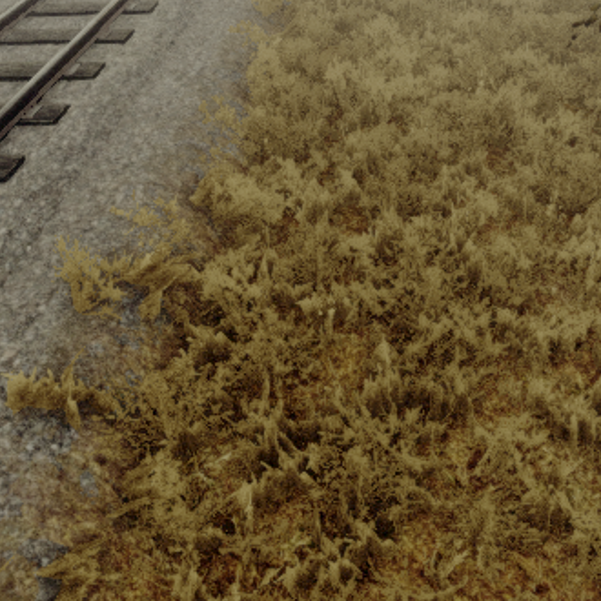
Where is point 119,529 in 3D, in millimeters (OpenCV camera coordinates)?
(-1136, 1389, 3823)

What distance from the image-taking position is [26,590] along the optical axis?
3.37 metres

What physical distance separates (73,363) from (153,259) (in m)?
1.04

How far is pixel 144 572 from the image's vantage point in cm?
371

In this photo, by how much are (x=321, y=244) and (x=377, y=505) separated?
1.99 m

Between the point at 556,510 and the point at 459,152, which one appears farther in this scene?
the point at 459,152

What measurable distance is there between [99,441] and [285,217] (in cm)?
289

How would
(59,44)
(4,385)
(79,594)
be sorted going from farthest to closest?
(59,44) > (4,385) > (79,594)

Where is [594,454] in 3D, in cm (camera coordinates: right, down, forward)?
(186, 94, 394)

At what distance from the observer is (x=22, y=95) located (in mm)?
6080

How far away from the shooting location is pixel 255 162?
627 cm

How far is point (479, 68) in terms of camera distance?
668 cm

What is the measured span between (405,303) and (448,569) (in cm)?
176

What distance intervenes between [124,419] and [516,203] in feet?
13.2

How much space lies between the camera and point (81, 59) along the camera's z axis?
7139 millimetres

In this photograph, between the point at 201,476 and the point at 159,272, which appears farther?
the point at 159,272

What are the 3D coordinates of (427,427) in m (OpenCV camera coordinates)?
(0.82, 0.79, 3.98)

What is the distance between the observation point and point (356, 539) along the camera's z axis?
3.61 metres

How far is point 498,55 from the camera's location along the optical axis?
7271mm

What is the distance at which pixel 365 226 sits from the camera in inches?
222

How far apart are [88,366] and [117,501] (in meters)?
0.92

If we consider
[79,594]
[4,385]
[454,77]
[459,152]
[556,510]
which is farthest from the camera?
[454,77]
